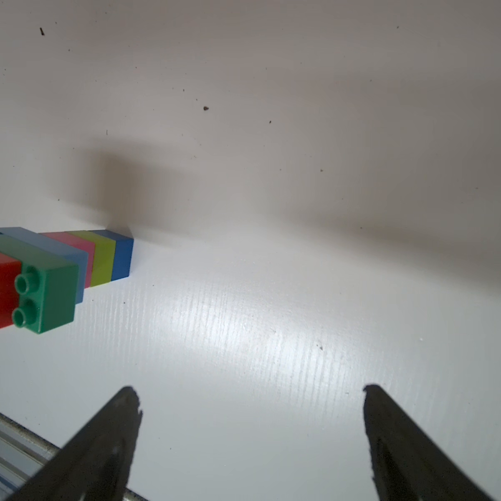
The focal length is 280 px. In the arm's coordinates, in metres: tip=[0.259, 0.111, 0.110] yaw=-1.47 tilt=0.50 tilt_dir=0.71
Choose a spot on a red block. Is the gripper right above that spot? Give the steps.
Red block: at (12, 269)
Spot straight below the gripper: (290, 316)
Gap right in the picture ~ -0.124 m
Gap up in the picture ~ 0.037 m
Picture right, in the arm's axes = (cos(yaw), sin(yaw)) = (cos(-1.47), sin(-1.47)) = (0.101, -0.995)
Picture up, in the arm's axes = (-sin(yaw), cos(yaw)) = (0.995, 0.101)
Move = gap right * picture right + gap up * picture up = -0.124 * (0.101, -0.995) + 0.037 * (0.995, 0.101) = (0.024, 0.127) m
New position = tip + move = (0.259, 0.111) + (0.024, 0.127) = (0.283, 0.238) m
Length of the move = sqrt(0.024**2 + 0.127**2) = 0.129 m
Lined up (within 0.02 m)? 0.129 >= 0.02, so no
